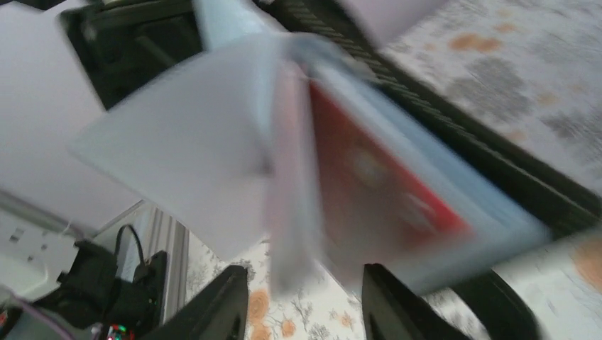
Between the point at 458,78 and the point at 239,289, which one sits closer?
the point at 239,289

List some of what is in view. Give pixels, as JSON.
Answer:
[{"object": "red credit card", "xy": [369, 184]}]

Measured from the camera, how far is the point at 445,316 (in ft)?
0.863

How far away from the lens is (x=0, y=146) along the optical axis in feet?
1.880

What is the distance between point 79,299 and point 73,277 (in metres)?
0.030

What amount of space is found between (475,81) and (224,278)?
439mm

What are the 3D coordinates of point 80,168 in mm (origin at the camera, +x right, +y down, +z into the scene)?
(-468, -8, 637)

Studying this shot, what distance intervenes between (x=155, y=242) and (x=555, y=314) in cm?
59.0

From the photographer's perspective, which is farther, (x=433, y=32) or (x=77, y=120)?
(x=77, y=120)

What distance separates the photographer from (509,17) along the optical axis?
0.446 meters

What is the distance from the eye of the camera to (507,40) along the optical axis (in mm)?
421

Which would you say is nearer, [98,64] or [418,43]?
[98,64]

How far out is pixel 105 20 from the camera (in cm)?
13.2

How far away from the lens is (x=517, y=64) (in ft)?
1.267

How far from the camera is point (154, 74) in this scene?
0.144 meters

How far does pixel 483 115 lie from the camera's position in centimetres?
36.6

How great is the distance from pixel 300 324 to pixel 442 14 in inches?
21.86

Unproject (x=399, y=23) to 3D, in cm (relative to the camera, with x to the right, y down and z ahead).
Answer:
(18.8, -29.1, 58.7)
